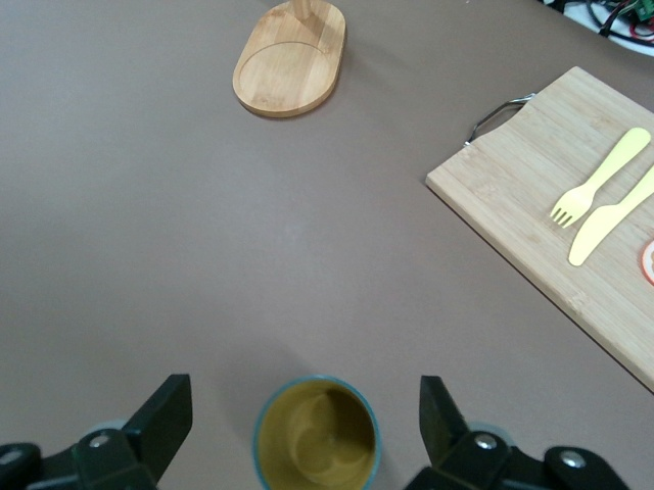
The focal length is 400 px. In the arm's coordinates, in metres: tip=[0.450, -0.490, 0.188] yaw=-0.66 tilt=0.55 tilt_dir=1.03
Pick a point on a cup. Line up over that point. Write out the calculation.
Cup: pixel (318, 434)
Where the gripper would land: (337, 421)
Error right in the picture ≈ -0.016 m
Error up in the picture ≈ -0.010 m
Picture right, in the arm's axes = (cos(yaw), sin(yaw)) = (cos(-0.66), sin(-0.66)) = (0.790, -0.613)
Picture up, in the arm's axes = (-sin(yaw), cos(yaw)) = (0.613, 0.790)
Move = error right · picture right + error up · picture up = -0.016 · (0.790, -0.613) + (-0.010) · (0.613, 0.790) = (-0.019, 0.002) m
Goal = tip + move = (0.450, -0.490) + (-0.019, 0.002) = (0.431, -0.488) m
Length of the move = √((-0.019)² + 0.002²) = 0.019 m
Lined up to begin with (within 0.02 m)? 0.019 < 0.02, so yes
